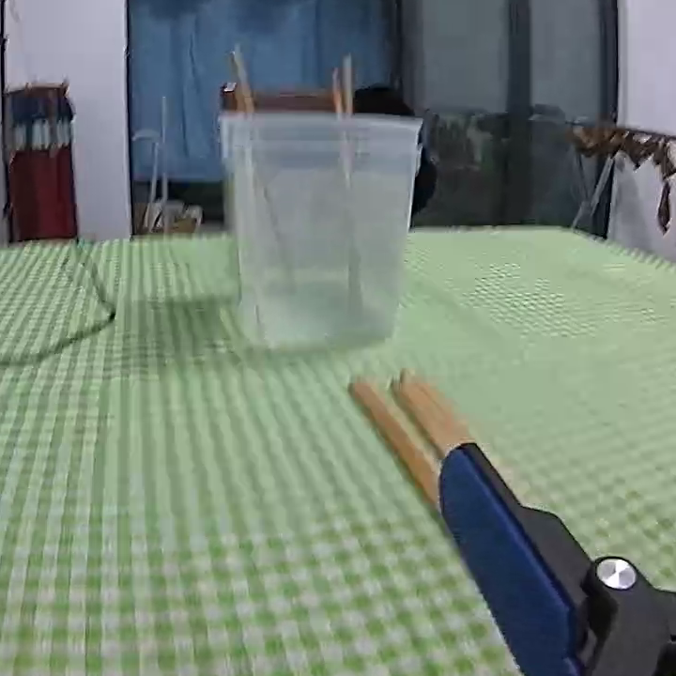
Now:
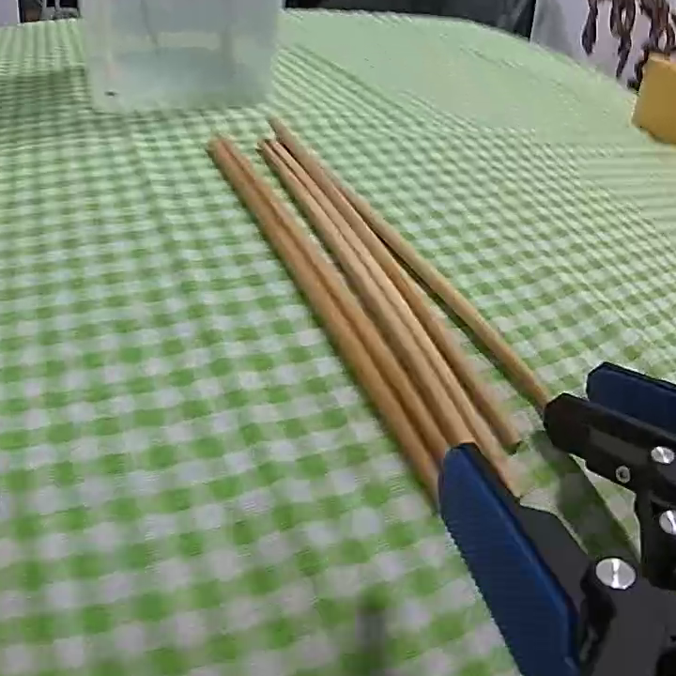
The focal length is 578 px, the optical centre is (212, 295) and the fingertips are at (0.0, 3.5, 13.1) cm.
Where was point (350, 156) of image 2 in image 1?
[463, 390]
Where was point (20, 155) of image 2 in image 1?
[190, 384]
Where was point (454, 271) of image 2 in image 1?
[550, 492]
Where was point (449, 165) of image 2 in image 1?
[544, 393]
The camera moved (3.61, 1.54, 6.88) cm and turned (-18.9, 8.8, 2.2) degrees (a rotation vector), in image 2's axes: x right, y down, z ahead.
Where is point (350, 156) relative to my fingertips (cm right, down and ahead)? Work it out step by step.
Match in image 1: (463, 390)
Lens distortion: too large to triangulate
Depth by eye ~ 32.2 cm
Right of the camera ~ 8.0 cm
Down from the camera ~ -8.1 cm
Offset = (right, down, depth) - fingertips = (8.0, -8.1, 32.2) - (0.0, 3.5, 13.1) = (8.0, -11.6, 19.1) cm
Is that point where the fingertips would close? no
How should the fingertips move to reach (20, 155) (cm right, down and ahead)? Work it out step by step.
Match in image 1: (190, 384)
Lens distortion: too large to triangulate
Depth by eye ~ 31.0 cm
Right of the camera ~ -10.9 cm
Down from the camera ~ -8.0 cm
Offset = (right, down, depth) - fingertips = (-10.9, -8.0, 31.0) - (0.0, 3.5, 13.1) = (-10.9, -11.5, 17.9) cm
Is that point where the fingertips would close? no
